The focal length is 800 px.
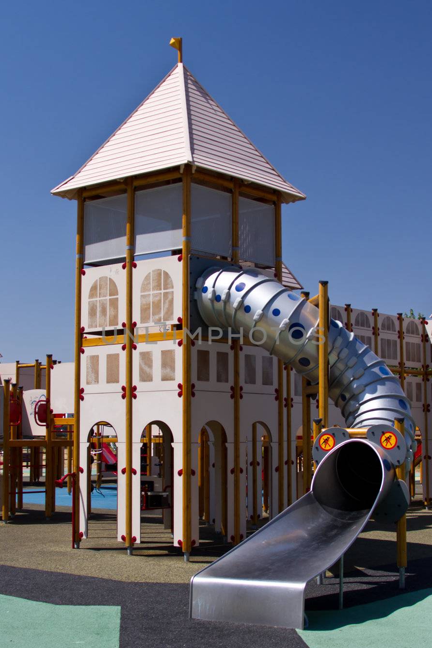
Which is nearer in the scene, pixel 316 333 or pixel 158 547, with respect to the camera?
pixel 316 333

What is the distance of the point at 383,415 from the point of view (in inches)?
451

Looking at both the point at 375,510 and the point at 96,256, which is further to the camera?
the point at 96,256

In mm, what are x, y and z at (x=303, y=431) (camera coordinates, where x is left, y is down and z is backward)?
(-1435, 1764, -12996)

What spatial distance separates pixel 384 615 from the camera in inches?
348

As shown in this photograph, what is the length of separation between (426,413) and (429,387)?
2.41 ft

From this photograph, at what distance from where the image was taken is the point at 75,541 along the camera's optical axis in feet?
46.4

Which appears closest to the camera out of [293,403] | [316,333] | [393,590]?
[393,590]

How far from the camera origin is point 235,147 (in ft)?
49.3

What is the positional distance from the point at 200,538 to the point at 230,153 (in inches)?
289

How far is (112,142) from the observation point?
15.2 m

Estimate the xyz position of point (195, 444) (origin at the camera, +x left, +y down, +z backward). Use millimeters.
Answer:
(346, 1997, -13164)

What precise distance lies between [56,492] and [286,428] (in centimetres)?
1229

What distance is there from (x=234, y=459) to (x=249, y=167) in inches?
211

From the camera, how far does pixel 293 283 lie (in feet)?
79.0

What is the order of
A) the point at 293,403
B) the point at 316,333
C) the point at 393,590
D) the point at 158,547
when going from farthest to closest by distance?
1. the point at 293,403
2. the point at 158,547
3. the point at 316,333
4. the point at 393,590

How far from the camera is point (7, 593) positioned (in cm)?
1002

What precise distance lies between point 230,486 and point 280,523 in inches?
140

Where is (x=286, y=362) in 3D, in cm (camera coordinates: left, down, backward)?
(-112, 61, -1260)

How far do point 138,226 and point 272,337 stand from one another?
345 cm

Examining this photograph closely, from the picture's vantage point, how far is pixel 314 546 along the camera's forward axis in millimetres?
9780

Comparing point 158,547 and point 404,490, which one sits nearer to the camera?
point 404,490

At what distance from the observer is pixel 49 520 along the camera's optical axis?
737 inches
